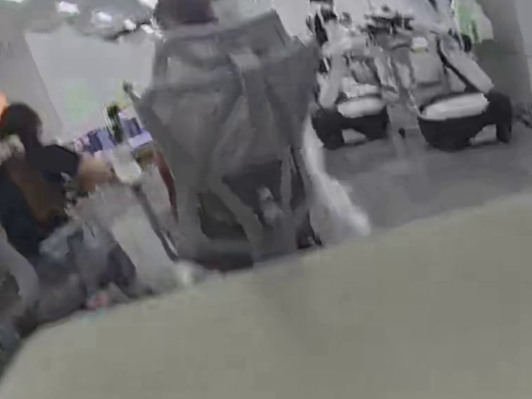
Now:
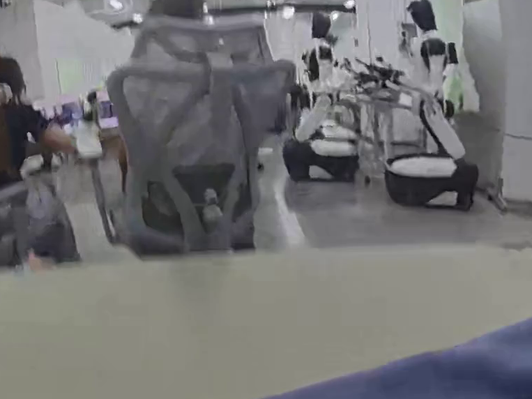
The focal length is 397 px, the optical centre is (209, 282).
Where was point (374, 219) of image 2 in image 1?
[419, 171]
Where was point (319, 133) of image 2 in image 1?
[343, 95]
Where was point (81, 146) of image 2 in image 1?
[121, 173]
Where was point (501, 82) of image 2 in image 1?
[509, 3]
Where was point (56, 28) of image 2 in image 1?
[53, 55]
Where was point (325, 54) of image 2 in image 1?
[329, 15]
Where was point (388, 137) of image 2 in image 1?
[411, 84]
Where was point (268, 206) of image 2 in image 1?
[314, 185]
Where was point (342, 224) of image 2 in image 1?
[389, 183]
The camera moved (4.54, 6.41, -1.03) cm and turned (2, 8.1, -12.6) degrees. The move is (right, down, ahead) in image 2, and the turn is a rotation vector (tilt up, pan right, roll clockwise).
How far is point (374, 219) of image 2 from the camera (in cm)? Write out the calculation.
In image 1: (419, 171)
Lens distortion: too large to triangulate
Estimated depth ≈ 251.1 cm
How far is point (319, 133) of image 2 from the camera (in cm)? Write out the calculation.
In image 1: (343, 95)
Lens distortion: too large to triangulate
Estimated depth ≈ 355.0 cm
